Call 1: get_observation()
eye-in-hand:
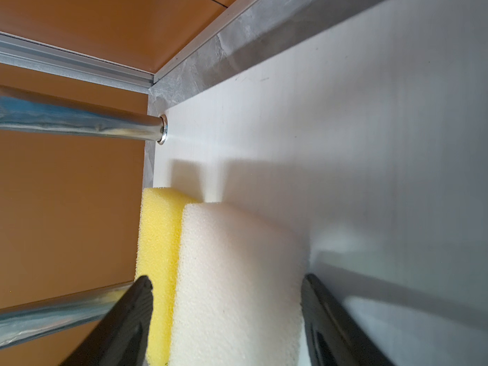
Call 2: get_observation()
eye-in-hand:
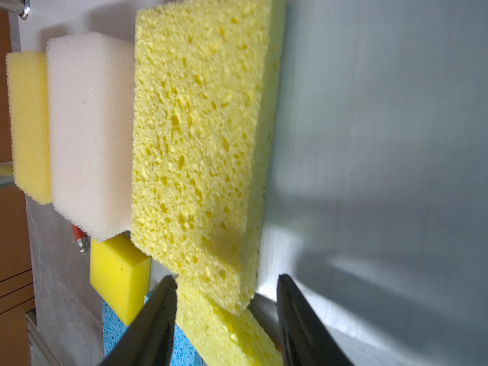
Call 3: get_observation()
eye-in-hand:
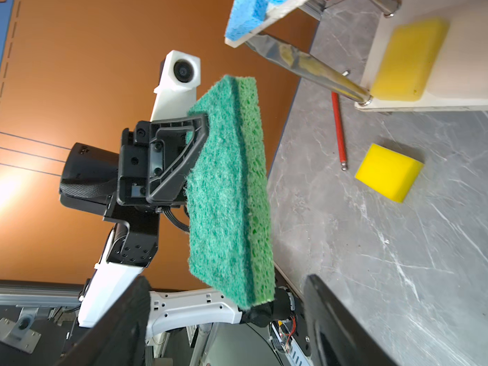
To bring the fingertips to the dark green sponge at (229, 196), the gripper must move 0.1 inches to the right, 0.3 inches up and 1.8 inches forward.
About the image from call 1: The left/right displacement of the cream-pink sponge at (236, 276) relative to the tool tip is 0.2 inches to the right.
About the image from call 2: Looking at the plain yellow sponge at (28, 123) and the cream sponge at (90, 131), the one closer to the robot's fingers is the cream sponge.
